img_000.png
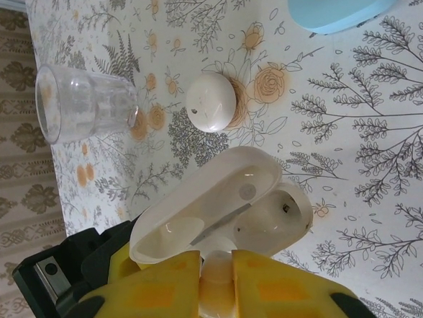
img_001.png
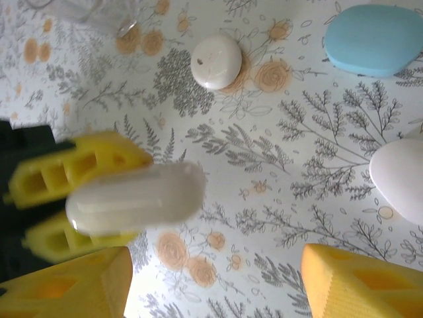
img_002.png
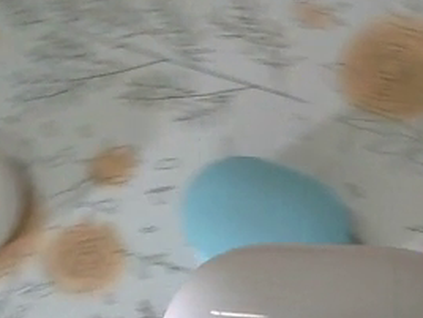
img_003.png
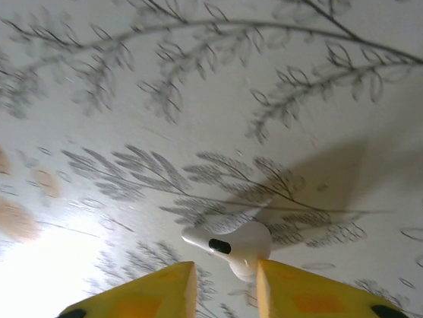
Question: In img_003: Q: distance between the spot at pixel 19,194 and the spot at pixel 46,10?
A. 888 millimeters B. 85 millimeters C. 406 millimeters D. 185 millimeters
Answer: B.

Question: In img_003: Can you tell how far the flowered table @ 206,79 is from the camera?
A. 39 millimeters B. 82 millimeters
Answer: B.

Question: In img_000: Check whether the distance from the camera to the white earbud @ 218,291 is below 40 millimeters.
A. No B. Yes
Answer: A.

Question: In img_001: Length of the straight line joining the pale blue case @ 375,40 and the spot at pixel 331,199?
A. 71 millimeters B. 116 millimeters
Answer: B.

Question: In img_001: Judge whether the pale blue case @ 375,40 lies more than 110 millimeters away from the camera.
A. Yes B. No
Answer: A.

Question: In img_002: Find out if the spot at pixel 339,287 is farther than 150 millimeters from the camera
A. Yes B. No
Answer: B.

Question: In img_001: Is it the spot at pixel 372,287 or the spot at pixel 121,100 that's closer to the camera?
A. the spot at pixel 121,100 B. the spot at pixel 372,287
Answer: B.

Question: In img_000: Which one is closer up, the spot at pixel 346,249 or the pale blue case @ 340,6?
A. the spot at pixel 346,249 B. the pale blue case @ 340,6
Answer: B.

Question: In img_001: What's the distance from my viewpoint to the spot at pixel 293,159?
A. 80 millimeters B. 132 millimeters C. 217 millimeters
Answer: C.

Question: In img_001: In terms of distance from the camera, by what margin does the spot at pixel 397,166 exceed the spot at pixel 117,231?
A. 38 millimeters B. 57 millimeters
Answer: B.

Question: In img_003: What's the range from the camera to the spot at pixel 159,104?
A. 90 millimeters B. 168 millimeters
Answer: A.

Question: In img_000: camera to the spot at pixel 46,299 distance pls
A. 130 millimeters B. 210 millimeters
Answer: A.

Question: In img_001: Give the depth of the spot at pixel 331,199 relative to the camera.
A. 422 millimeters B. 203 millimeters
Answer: B.

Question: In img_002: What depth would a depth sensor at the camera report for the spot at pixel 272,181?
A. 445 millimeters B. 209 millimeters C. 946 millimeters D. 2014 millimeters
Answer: B.

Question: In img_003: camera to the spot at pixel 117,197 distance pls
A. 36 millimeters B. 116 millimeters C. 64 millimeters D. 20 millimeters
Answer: B.

